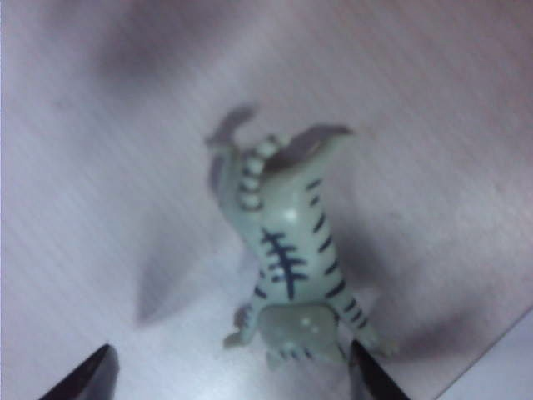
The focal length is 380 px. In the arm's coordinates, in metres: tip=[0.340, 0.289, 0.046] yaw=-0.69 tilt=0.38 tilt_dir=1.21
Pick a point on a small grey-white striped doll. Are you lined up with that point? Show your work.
Small grey-white striped doll: at (287, 267)
Where the gripper would land: (241, 332)
Error right in the picture ~ 0.013 m
Error up in the picture ~ 0.024 m
Picture right, in the arm's axes = (cos(yaw), sin(yaw)) = (cos(-0.69), sin(-0.69)) = (0.771, -0.637)
Picture up, in the arm's axes = (-sin(yaw), cos(yaw)) = (0.637, 0.771)
Move = error right * picture right + error up * picture up = 0.013 * (0.771, -0.637) + 0.024 * (0.637, 0.771) = (0.025, 0.010) m
Target = tip + move = (0.340, 0.289) + (0.025, 0.010) = (0.365, 0.299) m
Length of the move = sqrt(0.025**2 + 0.010**2) = 0.027 m
Lined up (within 0.02 m)? 0.027 >= 0.02, so no
